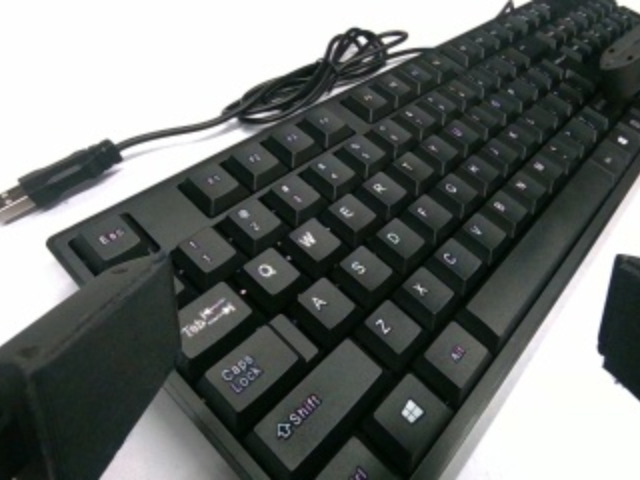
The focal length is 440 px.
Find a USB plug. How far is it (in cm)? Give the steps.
Location: (45, 185)
Endpoints: (47, 166), (62, 195)
Apparent span = sqrt((62 - 47)^2 + (195 - 166)^2) = 33 px
Actual span: about 1.2 cm
Distance from the camera = focal length * actual span / apparent span = 440 * 1.2 / 33 = 16.0 cm
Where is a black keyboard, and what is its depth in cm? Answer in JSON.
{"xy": [377, 237], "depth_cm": 15.2}
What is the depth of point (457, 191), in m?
0.17
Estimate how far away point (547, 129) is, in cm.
21.5
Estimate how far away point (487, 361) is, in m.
0.14
